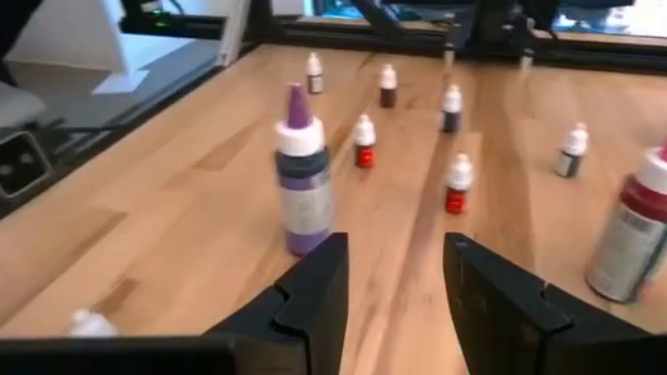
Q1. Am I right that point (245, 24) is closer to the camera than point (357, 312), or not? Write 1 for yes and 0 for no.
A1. 0

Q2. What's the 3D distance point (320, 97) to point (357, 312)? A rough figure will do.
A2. Roughly 313mm

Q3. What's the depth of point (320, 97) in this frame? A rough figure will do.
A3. Roughly 503mm

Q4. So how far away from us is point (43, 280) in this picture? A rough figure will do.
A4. Roughly 289mm

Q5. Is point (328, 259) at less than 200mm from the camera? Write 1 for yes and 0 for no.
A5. 1

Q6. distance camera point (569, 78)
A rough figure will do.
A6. Roughly 520mm

